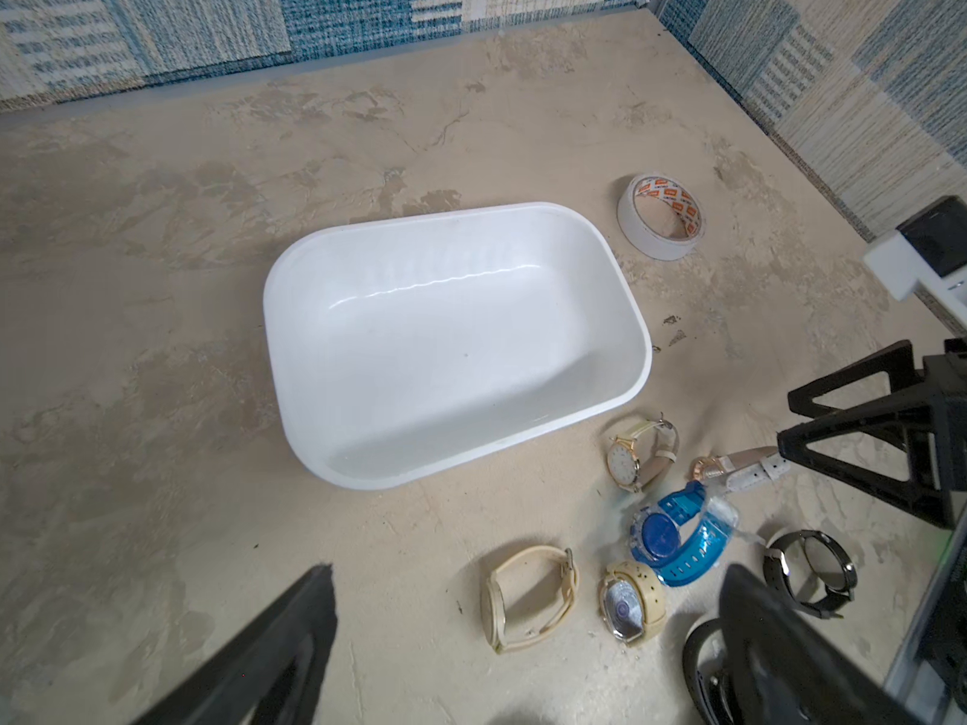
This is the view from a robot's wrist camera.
What is the projected distance from the fingertips to the tape roll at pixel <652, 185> along the approach direction? 40.1 centimeters
Estimate the sideways and vertical offset of the tape roll from the gripper's line of sight. right by 13.1 centimeters, up by 4.1 centimeters
Where's the watch at pixel <631, 474> relative to the claw, left or right? right
